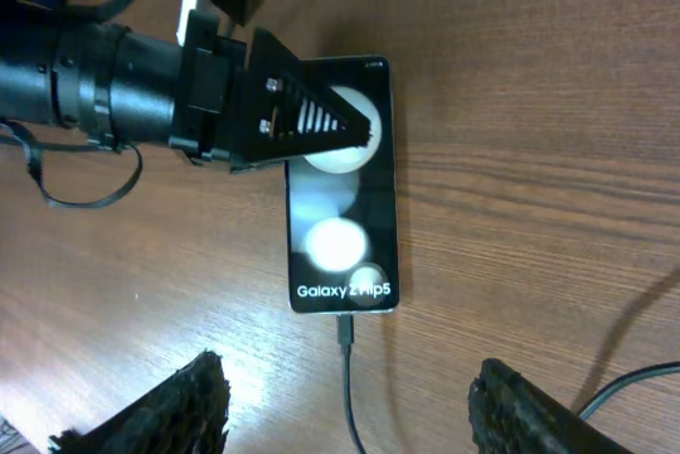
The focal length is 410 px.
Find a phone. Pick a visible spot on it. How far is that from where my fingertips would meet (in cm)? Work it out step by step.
Where the fingertips would meet: at (353, 375), depth ≈ 9.5 cm
Phone: at (341, 180), depth ≈ 26.6 cm
Ahead = object depth - fingertip depth = 26.6 - 9.5 = 17.1 cm
Right of the fingertips ≈ -0.8 cm
Down from the fingertips ≈ -6.4 cm
Total distance = √(ahead² + right² + down²) = √(17.1² + (-0.8)² + (-6.4)²) = 18.3 cm
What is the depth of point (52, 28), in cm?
18.6
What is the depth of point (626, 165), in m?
0.203
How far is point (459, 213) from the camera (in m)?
0.248
